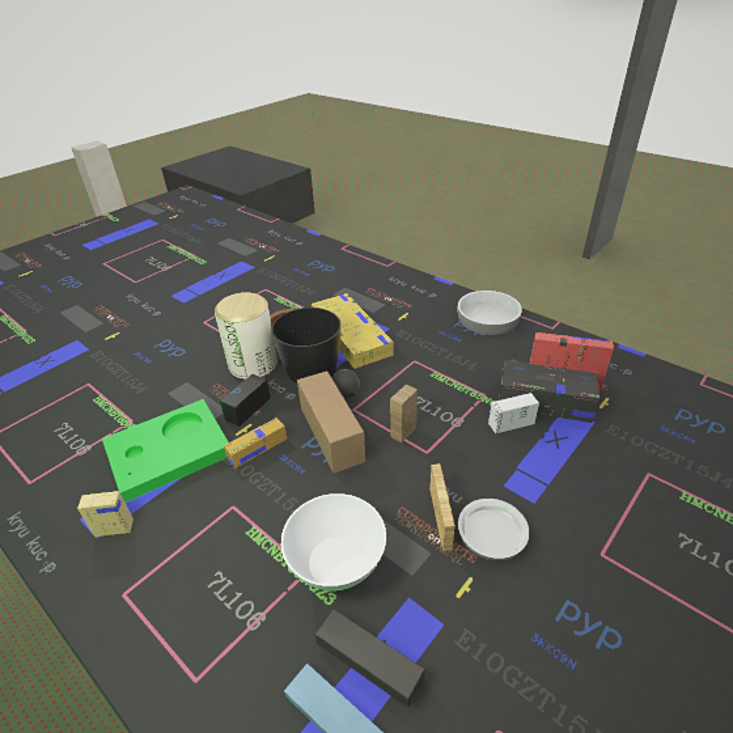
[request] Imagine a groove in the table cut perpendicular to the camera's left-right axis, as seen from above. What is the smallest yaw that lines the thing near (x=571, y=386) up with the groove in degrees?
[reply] 73°
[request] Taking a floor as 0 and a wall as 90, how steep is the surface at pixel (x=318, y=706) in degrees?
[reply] 0°
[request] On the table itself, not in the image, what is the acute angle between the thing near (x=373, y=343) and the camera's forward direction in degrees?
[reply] 26°
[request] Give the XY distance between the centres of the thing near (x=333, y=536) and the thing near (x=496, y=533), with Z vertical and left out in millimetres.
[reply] 169 millimeters
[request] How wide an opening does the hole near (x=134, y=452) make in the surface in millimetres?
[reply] 22 millimeters
